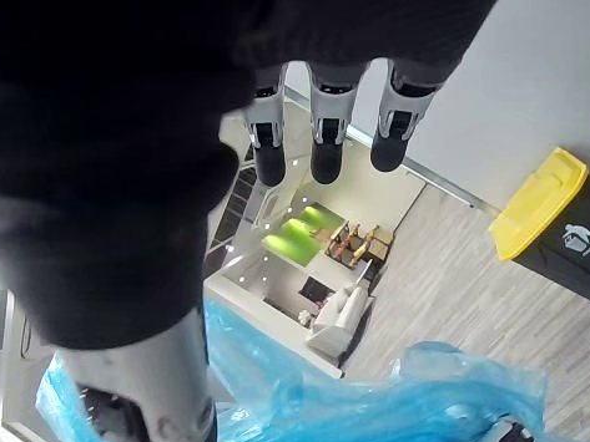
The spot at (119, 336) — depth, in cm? 6.1 cm
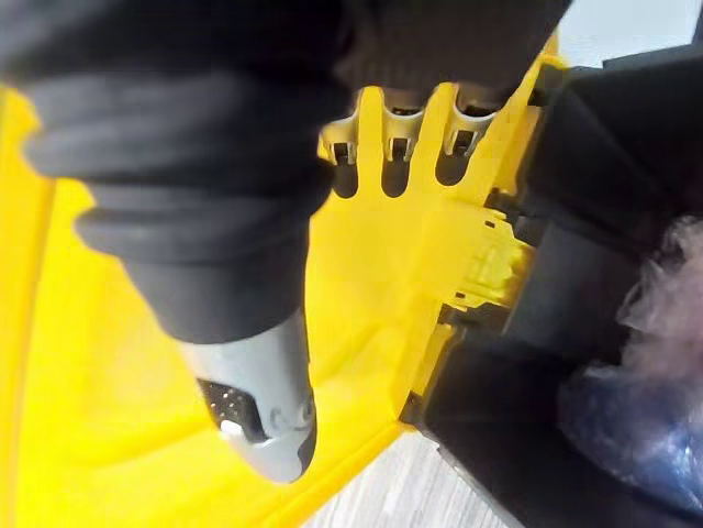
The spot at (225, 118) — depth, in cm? 4.5 cm
